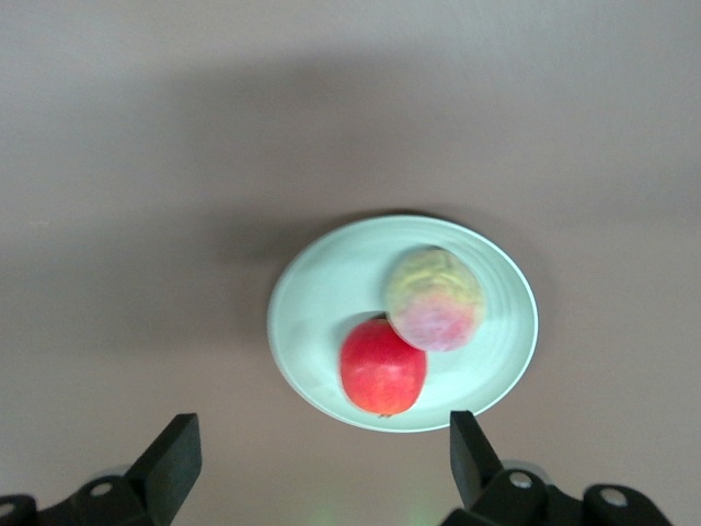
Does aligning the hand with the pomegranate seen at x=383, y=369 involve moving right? Yep.
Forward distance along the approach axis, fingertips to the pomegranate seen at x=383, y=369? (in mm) About 163 millimeters, forward only.
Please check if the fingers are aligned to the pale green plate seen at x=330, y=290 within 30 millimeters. Yep.
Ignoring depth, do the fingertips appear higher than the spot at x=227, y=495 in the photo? Yep.
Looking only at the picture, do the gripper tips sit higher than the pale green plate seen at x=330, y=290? Nope.
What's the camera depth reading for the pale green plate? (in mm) Looks like 371 millimeters.
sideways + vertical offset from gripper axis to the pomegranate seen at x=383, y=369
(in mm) Shift 36 millimeters right and 42 millimeters down.
